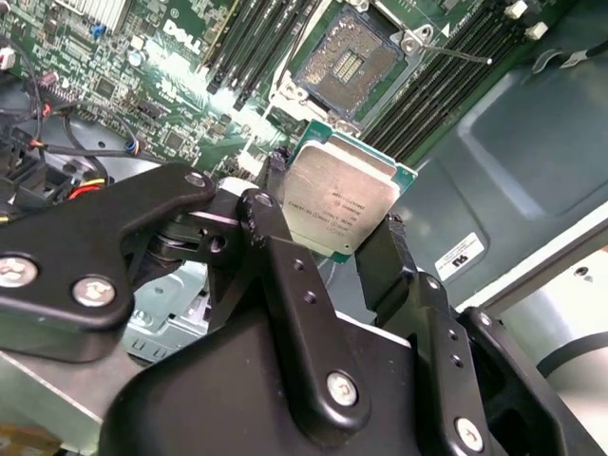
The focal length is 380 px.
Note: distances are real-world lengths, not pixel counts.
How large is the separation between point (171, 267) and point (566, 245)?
0.156m

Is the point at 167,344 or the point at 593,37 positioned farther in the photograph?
the point at 167,344

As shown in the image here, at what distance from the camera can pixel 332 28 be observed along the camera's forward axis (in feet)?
0.793

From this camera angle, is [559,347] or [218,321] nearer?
[218,321]

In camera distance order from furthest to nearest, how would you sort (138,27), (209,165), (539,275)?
(209,165)
(138,27)
(539,275)

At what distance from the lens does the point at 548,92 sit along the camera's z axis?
0.222 meters

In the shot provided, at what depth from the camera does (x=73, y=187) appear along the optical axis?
0.257 meters

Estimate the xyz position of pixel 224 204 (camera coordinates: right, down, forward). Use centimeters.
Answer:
(-2.4, -0.6, 11.4)

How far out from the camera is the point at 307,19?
0.786 ft

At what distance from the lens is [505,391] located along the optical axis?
0.097 meters

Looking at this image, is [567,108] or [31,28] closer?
[567,108]

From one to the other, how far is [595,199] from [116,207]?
18.5 centimetres

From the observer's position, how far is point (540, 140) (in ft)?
0.685

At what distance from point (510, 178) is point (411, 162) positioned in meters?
0.095

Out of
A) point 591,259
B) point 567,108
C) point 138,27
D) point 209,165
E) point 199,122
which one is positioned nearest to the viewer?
point 567,108

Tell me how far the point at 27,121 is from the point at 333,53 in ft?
0.737

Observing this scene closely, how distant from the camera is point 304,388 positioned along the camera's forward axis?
2.38 inches

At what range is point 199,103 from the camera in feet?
0.897

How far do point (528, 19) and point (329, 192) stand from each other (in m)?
0.187

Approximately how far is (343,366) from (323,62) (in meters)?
0.231

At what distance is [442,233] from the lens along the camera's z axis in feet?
0.768

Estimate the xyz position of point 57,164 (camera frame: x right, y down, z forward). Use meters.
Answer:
(-0.184, -0.046, 0.279)

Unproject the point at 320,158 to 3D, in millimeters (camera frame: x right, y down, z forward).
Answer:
(6, -25, 136)
